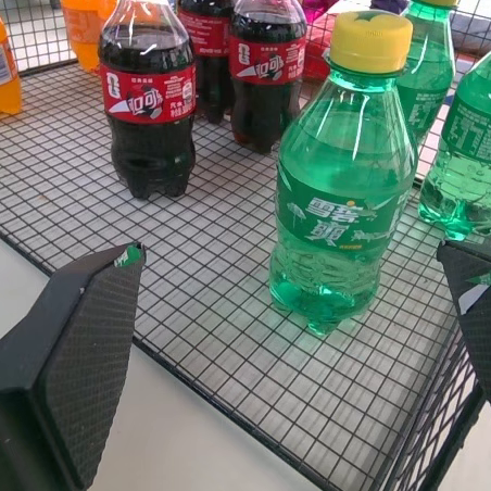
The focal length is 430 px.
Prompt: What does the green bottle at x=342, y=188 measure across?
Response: 6.0 centimeters

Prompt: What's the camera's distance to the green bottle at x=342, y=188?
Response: 18.3 centimeters

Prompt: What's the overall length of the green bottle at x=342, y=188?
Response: 15.7 centimeters

